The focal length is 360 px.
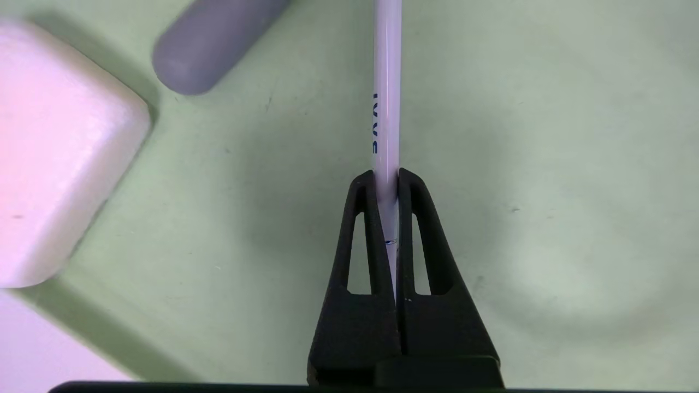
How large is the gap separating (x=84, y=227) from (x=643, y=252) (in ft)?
0.742

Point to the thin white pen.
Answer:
[386,82]

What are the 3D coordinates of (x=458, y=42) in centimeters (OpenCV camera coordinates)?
(4.2, -6.3, 14.0)

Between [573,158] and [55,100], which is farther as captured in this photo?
[573,158]

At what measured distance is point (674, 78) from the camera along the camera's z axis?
13.9 cm

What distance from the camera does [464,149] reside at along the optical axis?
0.473ft

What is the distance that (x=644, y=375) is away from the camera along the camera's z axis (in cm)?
15.1

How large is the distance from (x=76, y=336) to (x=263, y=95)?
127mm

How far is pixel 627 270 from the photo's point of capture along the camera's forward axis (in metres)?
0.147

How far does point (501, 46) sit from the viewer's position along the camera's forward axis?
0.140m

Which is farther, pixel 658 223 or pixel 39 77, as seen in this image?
pixel 658 223

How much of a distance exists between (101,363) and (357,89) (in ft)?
0.534

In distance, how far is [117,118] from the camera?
12.1cm

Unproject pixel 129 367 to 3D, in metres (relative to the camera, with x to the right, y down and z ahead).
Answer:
(-0.094, 0.070, 0.148)

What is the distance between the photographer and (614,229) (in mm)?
145

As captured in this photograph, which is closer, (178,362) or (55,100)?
(55,100)

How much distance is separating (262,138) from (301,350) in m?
0.092

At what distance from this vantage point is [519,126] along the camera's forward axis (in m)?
0.143
